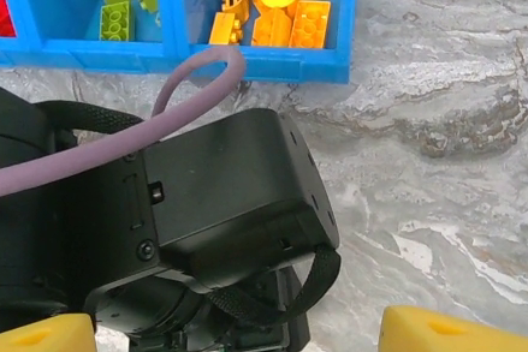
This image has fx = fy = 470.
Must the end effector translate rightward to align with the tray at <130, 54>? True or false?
false
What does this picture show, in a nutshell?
It shows black robotic equipment over a grey marbled surface, next to a blue compartmented bin of colourful toy bricks.
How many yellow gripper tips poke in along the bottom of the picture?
Two yellow tips.
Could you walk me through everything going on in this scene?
A bulky black piece of robotic equipment, with a pale purple cable looping over it, fills the left and middle of the view above a grey marbled surface. Behind it, a blue divided container holds toy-like pieces in red, green and orange-yellow. Yellow tips poke in at the bottom corners.
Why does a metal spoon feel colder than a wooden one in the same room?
Metal conducts heat away from your hand faster than wood does.
